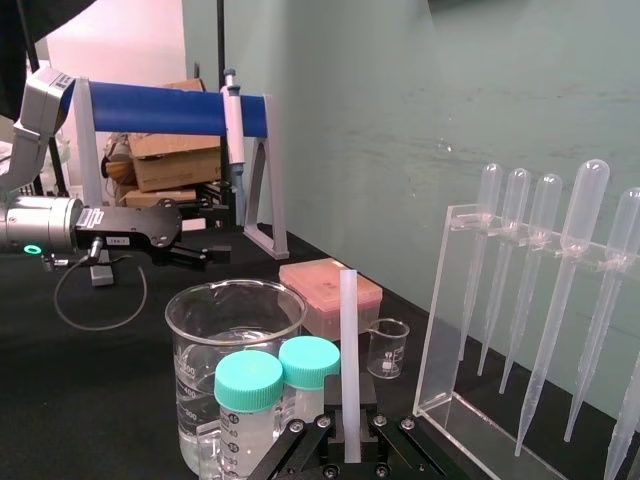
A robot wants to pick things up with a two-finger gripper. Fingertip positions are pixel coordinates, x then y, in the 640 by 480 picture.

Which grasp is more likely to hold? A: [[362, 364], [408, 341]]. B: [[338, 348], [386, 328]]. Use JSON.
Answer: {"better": "A", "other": "slips"}

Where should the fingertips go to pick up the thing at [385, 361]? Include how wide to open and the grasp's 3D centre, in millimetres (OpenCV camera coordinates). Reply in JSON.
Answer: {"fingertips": [[355, 346], [415, 357]], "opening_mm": 61, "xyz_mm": [63, 109, 406]}

